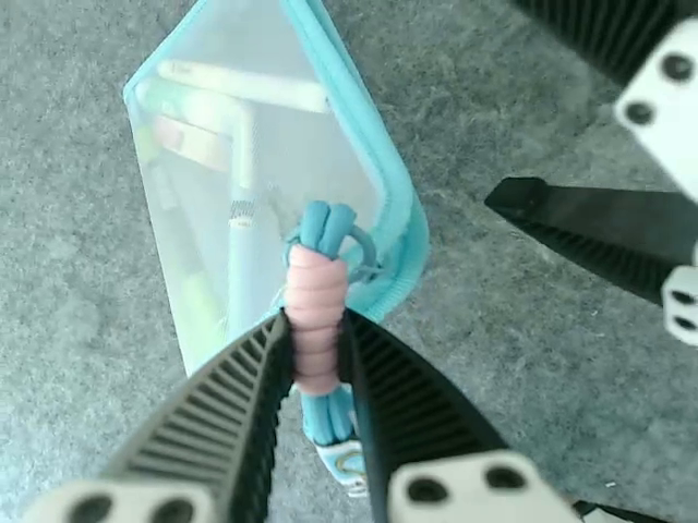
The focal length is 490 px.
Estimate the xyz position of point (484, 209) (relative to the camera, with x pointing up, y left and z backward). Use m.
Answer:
(0.029, -0.072, -0.258)

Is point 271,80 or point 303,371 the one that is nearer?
point 303,371

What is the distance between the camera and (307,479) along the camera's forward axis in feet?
0.971

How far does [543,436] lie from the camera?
261 mm

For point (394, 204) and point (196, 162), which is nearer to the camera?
point (394, 204)

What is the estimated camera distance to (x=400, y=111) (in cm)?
26.5

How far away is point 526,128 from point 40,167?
0.301 meters

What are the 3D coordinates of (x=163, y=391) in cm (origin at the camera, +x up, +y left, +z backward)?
(-8.0, 11.7, -31.4)

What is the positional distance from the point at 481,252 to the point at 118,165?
8.96 inches

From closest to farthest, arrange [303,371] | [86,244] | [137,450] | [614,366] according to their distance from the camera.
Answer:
[137,450] → [303,371] → [614,366] → [86,244]

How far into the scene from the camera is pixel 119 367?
32.0cm

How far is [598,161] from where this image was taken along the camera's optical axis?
0.243 m

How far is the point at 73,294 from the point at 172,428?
279 millimetres

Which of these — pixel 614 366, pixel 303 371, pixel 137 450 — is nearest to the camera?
pixel 137 450

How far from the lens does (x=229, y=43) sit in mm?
285

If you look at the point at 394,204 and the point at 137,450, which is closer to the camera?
the point at 137,450

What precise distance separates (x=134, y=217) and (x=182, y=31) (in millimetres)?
116

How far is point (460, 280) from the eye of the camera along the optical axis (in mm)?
264

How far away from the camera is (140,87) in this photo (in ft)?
0.990

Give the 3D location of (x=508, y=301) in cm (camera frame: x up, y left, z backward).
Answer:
(-1.9, -8.5, -25.9)

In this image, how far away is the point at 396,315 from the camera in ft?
0.899

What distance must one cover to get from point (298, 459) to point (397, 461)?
232mm

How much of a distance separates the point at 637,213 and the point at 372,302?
78mm
